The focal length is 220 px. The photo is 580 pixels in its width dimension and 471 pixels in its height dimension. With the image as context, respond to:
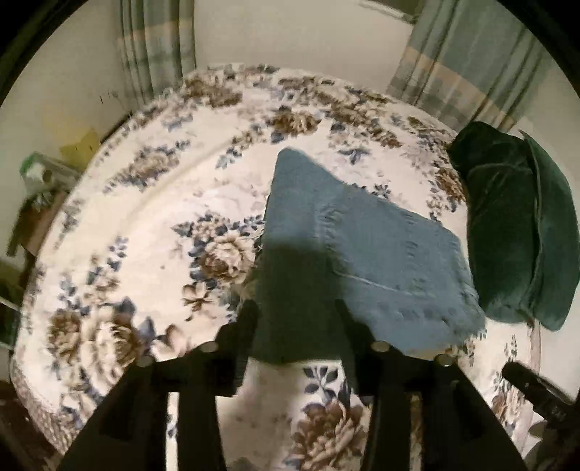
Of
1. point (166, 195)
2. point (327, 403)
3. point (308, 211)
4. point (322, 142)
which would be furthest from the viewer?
point (322, 142)

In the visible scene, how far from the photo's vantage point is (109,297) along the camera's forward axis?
0.300 m

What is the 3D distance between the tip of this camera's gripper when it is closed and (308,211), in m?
0.130

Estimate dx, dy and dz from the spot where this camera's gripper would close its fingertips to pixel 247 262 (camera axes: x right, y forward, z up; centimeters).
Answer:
(-7.5, 24.8, 0.1)

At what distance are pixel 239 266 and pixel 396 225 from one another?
258mm

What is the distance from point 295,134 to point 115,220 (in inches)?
20.13

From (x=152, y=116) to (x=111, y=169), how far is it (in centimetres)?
26.5

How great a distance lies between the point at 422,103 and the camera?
3.006 ft

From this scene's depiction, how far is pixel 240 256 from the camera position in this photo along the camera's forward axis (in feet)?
1.252

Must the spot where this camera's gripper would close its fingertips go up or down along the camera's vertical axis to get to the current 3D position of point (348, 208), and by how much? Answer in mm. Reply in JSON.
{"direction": "up", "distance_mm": 76}

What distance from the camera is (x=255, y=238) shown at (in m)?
0.403

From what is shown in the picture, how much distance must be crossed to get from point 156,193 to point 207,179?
0.402 ft

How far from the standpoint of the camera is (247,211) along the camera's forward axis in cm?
42.7

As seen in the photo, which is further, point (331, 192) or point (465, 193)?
point (465, 193)

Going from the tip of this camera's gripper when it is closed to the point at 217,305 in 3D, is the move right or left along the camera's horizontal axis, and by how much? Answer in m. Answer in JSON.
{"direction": "left", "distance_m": 0.119}

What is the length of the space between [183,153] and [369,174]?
48.4cm

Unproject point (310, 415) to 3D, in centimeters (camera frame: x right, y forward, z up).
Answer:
(3.2, 27.9, -28.0)

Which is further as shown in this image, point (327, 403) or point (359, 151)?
point (359, 151)

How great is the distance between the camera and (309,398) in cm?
29.0

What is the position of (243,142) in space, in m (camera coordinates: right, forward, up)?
(-0.122, 0.523, 0.260)

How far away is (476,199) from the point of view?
1.667ft

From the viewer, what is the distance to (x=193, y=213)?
16.02 inches

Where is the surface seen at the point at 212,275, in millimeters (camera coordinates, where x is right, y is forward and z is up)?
(-133, 356, -55)

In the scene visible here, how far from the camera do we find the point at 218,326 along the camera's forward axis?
31.9cm

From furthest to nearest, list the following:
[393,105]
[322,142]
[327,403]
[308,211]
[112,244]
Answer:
[393,105]
[322,142]
[112,244]
[327,403]
[308,211]

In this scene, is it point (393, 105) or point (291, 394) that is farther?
point (393, 105)

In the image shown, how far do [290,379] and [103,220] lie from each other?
50.6 centimetres
